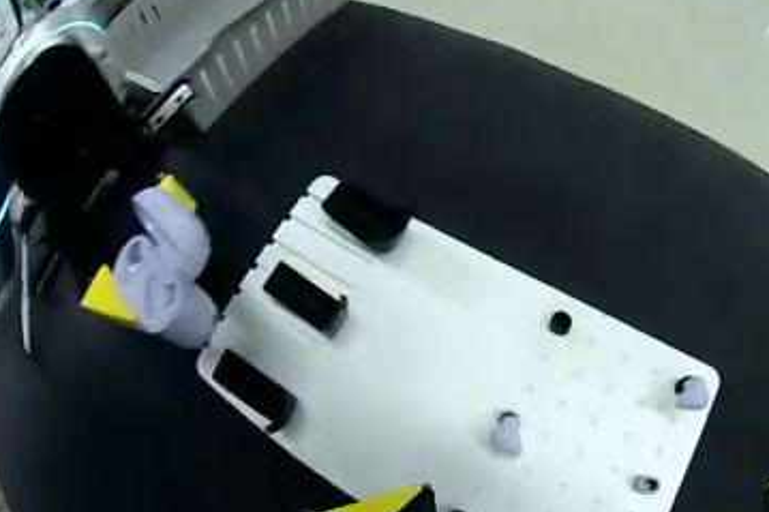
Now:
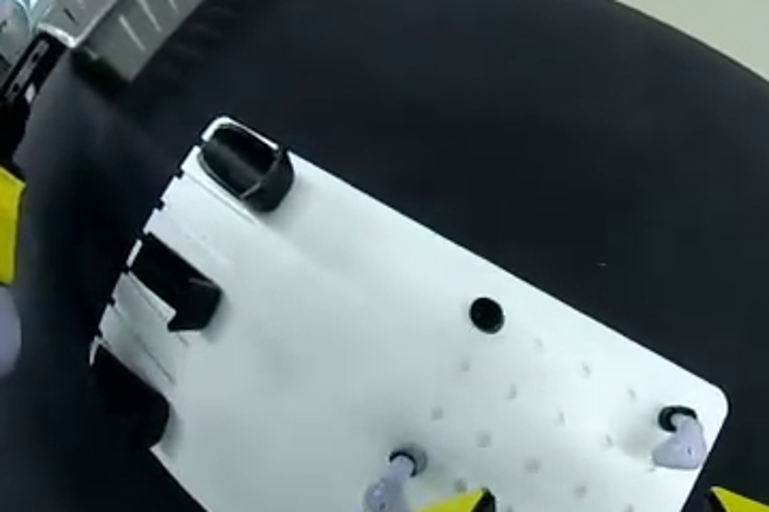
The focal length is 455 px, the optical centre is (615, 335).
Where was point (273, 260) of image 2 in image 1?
[390, 288]
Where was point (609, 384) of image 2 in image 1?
[640, 366]
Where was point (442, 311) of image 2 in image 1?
[528, 321]
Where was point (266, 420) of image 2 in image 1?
[391, 402]
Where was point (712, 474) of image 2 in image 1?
[715, 424]
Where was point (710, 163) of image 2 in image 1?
[696, 217]
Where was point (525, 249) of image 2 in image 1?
[578, 280]
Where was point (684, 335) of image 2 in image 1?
[687, 333]
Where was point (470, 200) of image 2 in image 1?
[536, 247]
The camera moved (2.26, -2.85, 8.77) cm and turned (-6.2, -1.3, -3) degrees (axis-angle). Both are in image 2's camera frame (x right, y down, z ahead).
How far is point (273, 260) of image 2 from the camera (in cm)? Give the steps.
In image 1: (390, 288)
Lens distortion: too large to triangulate
Depth by eye ≈ 15.0 cm
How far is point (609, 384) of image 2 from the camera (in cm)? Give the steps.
In image 1: (640, 366)
Lens distortion: small
Without the rotation = (640, 366) rotated by (6.2, 1.3, 3) degrees = (650, 318)
Parallax in y = 318 − 384 = -66 px
Pixels from centre = 318 − 335 = -17 px
Depth = (focal length × move down − pixels from centre × move ahead) ÷ parallax = (455 × (-2.85) − (-17) × 8.77) ÷ (-66) = (-1296.75 − (-149.09)) ÷ (-66) = -1147.66 ÷ (-66) = 17.4 cm
